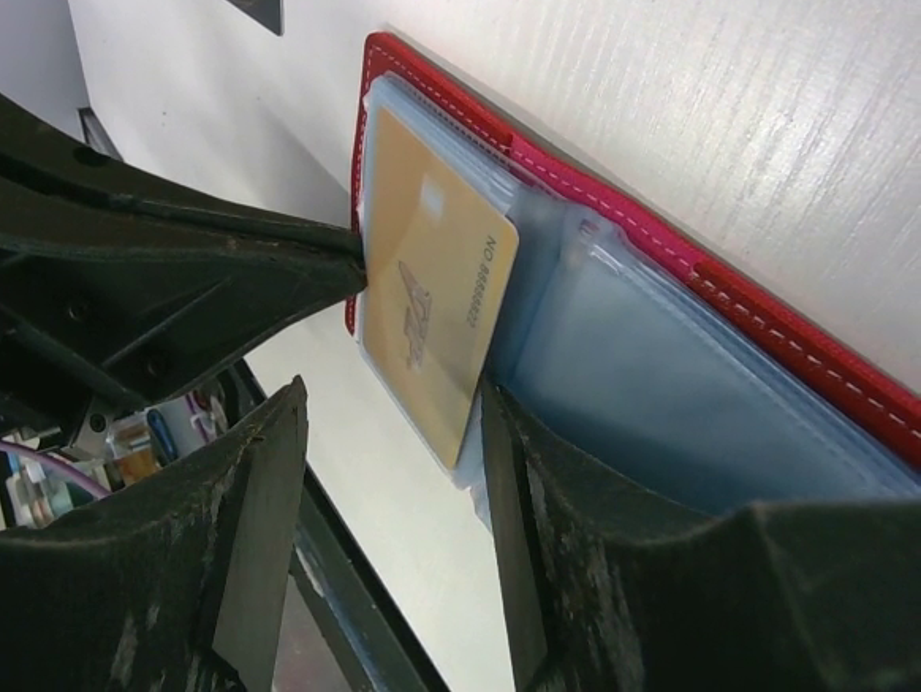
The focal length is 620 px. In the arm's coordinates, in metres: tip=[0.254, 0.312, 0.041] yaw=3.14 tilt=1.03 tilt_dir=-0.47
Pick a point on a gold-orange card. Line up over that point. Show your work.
Gold-orange card: pixel (440, 247)
Where the gripper would land: (445, 377)
Offset right in the image ~ -0.001 m
Offset up in the image ~ 0.034 m
Image right, in the arm's axes = (cos(yaw), sin(yaw)) = (cos(3.14), sin(3.14)) = (-1.000, 0.002)
Image up, in the arm's axes = (-sin(yaw), cos(yaw)) = (-0.002, -1.000)
Move = offset right * image right + offset up * image up = -0.001 * (-1.000, 0.002) + 0.034 * (-0.002, -1.000) = (0.001, -0.034) m
Goal = tip + move = (0.254, 0.312) + (0.001, -0.034) = (0.255, 0.278) m
Length of the move = sqrt(0.001**2 + (-0.034)**2) = 0.034 m
Lined up to begin with (within 0.02 m)? 0.034 >= 0.02, so no
